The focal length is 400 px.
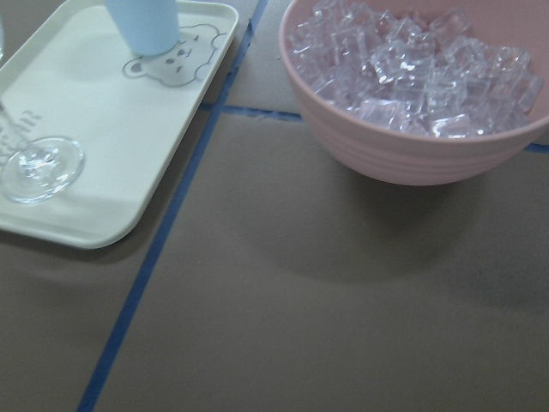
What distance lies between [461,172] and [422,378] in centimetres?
12.5

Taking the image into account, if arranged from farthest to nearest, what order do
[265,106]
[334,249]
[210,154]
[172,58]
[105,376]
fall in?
[172,58] → [265,106] → [210,154] → [334,249] → [105,376]

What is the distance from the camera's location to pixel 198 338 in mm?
250

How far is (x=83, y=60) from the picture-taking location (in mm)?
428

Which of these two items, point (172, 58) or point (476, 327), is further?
point (172, 58)

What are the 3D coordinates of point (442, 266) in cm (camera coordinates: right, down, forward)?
(11.3, 3.9, 26.9)

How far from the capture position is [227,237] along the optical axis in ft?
0.957

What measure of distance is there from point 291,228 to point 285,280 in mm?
41

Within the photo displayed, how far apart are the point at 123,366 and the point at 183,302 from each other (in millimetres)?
51

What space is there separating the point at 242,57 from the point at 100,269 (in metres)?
0.256

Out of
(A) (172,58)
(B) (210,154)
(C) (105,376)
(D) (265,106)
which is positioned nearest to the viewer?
(C) (105,376)

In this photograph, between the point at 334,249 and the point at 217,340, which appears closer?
the point at 217,340

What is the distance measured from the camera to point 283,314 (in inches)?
10.14

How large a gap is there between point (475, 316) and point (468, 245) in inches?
1.96

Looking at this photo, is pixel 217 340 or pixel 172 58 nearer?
pixel 217 340

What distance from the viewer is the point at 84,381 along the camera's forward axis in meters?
0.240

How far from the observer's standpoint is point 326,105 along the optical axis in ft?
0.791

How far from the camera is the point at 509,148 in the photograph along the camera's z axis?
0.223m

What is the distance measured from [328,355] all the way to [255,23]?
0.362 m

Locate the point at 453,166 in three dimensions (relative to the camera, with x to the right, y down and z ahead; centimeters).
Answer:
(10.4, -2.5, 23.3)

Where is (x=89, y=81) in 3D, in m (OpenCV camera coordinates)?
(-0.190, -0.130, 0.408)

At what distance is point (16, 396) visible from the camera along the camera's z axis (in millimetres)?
240

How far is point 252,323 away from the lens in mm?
255
